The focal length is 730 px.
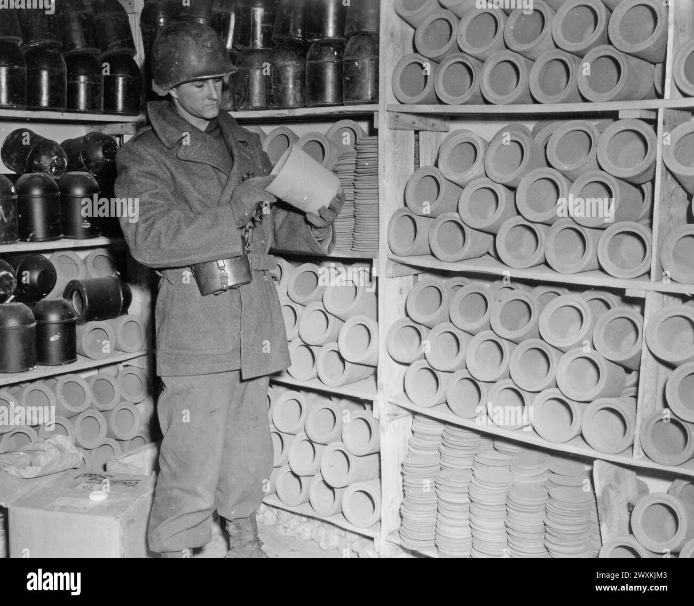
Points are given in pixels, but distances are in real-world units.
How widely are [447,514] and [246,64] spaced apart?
246 centimetres

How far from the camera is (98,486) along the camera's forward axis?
141 inches

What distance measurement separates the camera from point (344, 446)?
3.73 m

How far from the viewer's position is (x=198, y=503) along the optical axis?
10.3 ft

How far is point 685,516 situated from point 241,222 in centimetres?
210

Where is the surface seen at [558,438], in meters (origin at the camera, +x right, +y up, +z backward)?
(0.89, -0.57, -3.09)

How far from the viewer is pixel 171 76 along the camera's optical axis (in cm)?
295

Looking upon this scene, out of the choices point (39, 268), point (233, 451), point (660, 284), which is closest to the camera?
point (660, 284)

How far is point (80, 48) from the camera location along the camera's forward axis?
3979 mm

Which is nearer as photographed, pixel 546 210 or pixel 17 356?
pixel 546 210

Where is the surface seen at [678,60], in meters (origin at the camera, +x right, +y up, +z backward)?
(1.22, 0.89, -2.68)

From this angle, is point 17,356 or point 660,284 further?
point 17,356

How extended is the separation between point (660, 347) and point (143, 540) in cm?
240

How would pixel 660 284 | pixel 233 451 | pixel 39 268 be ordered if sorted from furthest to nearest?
1. pixel 39 268
2. pixel 233 451
3. pixel 660 284

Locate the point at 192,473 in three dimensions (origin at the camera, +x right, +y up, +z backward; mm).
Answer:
(-662, -731, -3131)

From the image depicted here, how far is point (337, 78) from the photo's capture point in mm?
3602

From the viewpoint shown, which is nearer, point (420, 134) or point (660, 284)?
point (660, 284)

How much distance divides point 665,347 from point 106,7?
10.9 ft

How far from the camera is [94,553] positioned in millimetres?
3215

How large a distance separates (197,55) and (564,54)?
4.88 ft

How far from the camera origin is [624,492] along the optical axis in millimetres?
3072

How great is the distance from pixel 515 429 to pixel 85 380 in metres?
2.58

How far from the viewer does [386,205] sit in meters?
3.47
